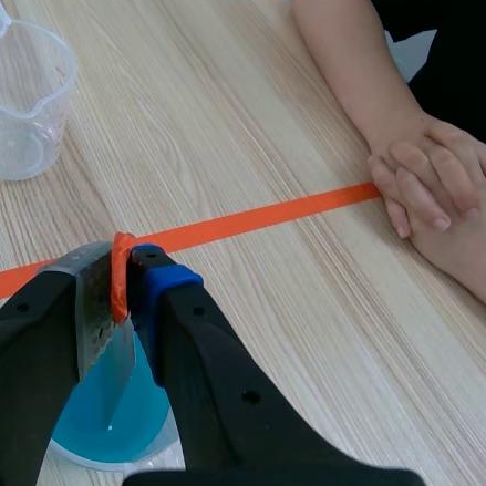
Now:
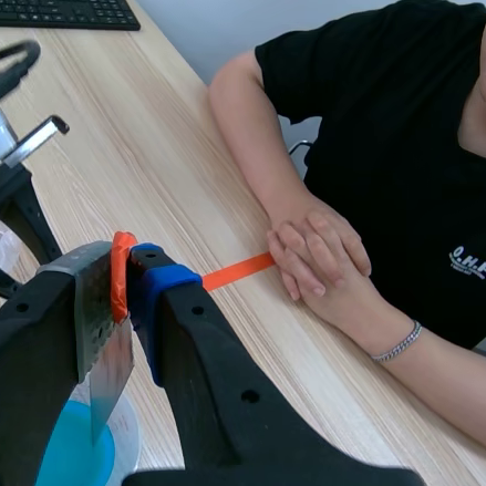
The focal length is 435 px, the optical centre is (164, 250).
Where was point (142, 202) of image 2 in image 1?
[211, 112]
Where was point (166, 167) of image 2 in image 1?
[241, 79]
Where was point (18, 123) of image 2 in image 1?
[68, 18]
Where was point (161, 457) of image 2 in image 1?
hidden
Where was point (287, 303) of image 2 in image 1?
[389, 245]
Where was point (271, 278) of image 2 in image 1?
[370, 213]
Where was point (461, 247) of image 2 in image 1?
out of view
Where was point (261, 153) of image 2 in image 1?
[360, 64]
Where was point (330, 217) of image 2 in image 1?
[458, 132]
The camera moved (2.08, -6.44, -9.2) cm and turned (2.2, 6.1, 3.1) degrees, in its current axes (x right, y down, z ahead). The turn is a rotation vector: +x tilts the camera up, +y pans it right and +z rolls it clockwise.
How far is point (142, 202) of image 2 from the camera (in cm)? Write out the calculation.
Same point in image 1: (211, 112)
Lens distortion: small
Corrected for the turn = (211, 112) rotated by (-2.2, -6.1, -3.1) degrees = (157, 130)
Shift in y = 130 - 202 = -72 px
Pixels from centre = 130 - 250 = -120 px
Depth = (focal length * move down - pixels from centre * move ahead) / shift = (435 * (-6.44) - (-120) * (-9.2)) / (-72) = (-2801.4 - 1104) / (-72) = -3905.4 / (-72) = 54.2 cm
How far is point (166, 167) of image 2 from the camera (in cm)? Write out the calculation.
Same point in image 1: (241, 79)
Lens distortion: small
Corrected for the turn = (241, 79) rotated by (-2.2, -6.1, -3.1) degrees = (185, 97)
Shift in y = 97 - 167 = -70 px
Pixels from centre = 97 - 250 = -153 px
Depth = (focal length * move down - pixels from centre * move ahead) / shift = (435 * (-6.44) - (-153) * (-9.2)) / (-70) = (-2801.4 - 1407.6) / (-70) = -4209 / (-70) = 60.1 cm
